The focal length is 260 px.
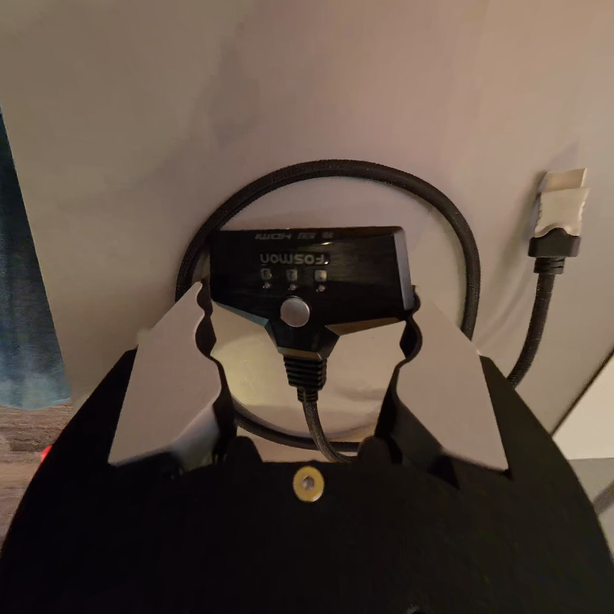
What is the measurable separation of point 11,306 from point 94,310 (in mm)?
72

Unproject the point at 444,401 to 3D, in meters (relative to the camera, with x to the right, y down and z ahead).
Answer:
(0.038, 0.026, 0.070)

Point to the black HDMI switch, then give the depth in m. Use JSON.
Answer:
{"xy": [305, 262], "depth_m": 0.114}

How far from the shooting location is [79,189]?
4.71 inches

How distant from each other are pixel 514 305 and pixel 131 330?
10.03 inches

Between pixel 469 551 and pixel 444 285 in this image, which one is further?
pixel 444 285

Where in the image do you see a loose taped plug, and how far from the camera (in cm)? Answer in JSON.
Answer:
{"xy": [561, 212], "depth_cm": 14.3}

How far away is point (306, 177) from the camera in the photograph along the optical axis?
5.07 inches

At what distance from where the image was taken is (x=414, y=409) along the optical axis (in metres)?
0.07

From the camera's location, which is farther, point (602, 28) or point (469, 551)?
point (602, 28)

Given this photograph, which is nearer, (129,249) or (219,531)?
(219,531)

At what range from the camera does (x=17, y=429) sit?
1016 mm

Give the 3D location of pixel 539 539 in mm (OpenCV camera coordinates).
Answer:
(42, 42, 46)

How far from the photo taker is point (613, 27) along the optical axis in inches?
4.75

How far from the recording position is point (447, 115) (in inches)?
5.02

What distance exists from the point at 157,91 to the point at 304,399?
0.528 ft

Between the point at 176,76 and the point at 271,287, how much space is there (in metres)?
0.10

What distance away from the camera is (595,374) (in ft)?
0.75

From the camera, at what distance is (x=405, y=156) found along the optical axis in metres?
0.13
